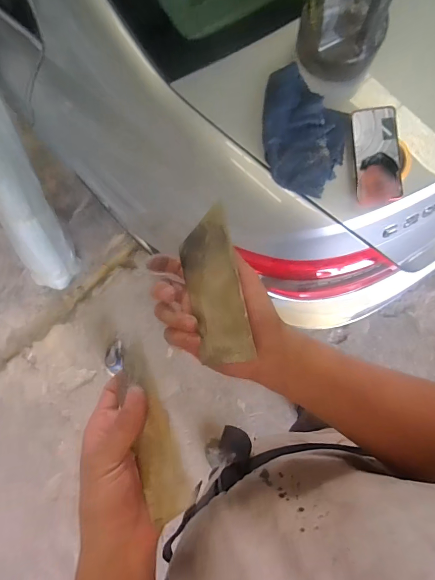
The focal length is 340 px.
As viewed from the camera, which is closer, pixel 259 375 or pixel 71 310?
pixel 259 375

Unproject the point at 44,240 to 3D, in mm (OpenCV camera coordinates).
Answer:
(-700, -199, 1391)

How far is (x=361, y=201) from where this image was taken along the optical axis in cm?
59.3

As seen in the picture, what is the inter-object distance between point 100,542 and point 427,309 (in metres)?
1.574

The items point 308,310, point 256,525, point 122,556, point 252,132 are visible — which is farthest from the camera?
point 308,310

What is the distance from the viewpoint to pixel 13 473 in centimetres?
147.3

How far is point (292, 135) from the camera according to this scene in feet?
1.971

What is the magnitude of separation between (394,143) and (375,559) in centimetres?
58.7

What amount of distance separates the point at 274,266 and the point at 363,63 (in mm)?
436

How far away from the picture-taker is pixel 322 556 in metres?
0.241

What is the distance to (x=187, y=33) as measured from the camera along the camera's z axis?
2.183ft

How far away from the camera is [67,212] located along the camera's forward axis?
185.2 cm

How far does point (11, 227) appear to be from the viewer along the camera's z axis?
4.389 ft

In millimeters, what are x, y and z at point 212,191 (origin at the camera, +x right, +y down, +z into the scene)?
(-13, -238, 835)

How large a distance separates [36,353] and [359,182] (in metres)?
1.576

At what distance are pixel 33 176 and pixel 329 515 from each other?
1.321 meters

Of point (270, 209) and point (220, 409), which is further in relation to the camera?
point (220, 409)

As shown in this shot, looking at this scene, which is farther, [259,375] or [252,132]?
[252,132]

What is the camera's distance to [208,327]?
33.6 cm

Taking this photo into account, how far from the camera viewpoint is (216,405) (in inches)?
58.52

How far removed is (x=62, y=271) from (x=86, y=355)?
0.396 m

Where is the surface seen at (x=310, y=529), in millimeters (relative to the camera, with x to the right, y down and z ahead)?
(73, 188, 271)

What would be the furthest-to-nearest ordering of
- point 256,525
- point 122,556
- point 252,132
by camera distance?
point 252,132 > point 256,525 > point 122,556
